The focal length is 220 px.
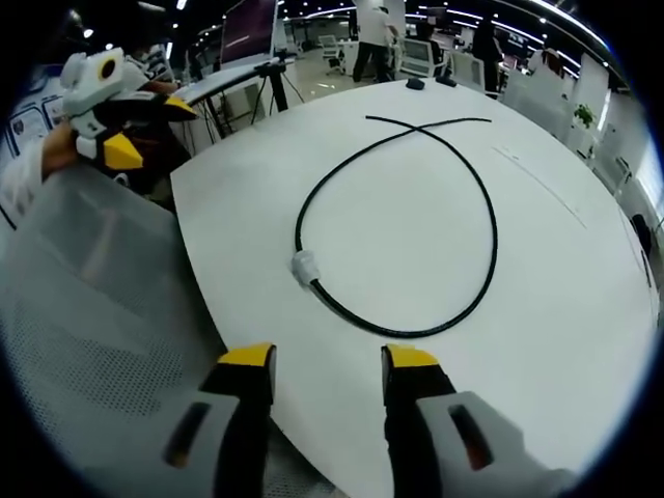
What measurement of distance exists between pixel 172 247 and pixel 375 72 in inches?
168.69

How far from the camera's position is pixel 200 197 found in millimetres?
313

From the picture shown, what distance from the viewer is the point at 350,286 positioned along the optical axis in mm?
206

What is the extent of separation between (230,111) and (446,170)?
290.9 centimetres

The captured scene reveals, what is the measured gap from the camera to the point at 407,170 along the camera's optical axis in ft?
0.966

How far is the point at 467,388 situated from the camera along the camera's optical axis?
0.446 ft

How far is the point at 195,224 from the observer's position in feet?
0.913

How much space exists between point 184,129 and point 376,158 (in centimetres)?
166.4

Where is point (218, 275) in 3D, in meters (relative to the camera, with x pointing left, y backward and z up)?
(0.130, -0.227, -0.029)

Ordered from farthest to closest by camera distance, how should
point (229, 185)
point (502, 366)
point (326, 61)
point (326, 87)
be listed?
point (326, 61) > point (326, 87) > point (229, 185) > point (502, 366)

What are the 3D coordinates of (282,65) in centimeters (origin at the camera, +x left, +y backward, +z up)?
(11.7, -37.7, 44.3)

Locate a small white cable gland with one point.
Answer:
(306, 266)

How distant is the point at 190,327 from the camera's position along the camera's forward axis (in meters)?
0.201

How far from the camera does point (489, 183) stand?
0.273m

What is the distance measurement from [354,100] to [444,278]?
51.9 cm

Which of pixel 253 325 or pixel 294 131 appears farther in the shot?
pixel 294 131

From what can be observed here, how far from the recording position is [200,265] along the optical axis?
0.777 ft

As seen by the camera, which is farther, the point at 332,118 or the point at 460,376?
the point at 332,118
